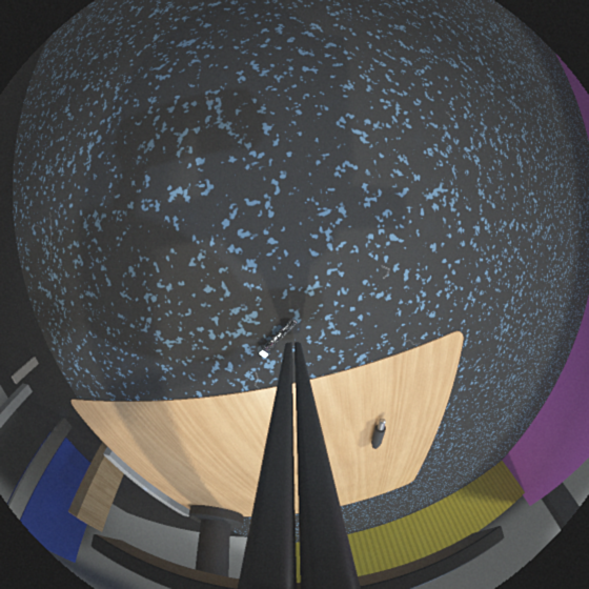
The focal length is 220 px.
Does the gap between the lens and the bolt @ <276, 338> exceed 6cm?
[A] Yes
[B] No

A

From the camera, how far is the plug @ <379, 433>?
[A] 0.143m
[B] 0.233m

A

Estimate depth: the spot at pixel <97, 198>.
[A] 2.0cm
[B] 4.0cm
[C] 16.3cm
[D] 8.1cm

D

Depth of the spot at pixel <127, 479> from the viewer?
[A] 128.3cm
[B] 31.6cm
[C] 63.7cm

A

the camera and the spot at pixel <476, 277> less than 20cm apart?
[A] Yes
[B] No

A

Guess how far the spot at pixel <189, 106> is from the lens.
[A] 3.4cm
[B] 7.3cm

B

